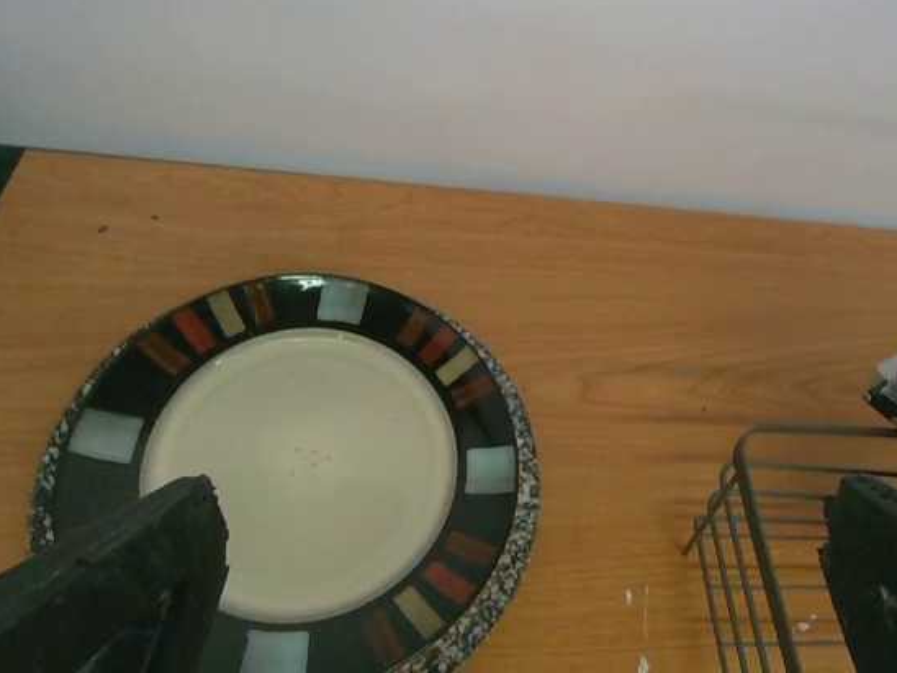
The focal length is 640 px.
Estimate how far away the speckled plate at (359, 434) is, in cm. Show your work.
Real size ≈ 25.6 cm
Edge pixels: (40, 474), (537, 474)
Size in pixels = 537 - 40 = 497 px
Distance = focal length * real size / size in pixels = 640 * 25.6 / 497 = 33.0 cm
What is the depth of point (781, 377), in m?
0.520
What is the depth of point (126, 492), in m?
0.301
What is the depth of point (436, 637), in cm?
29.0
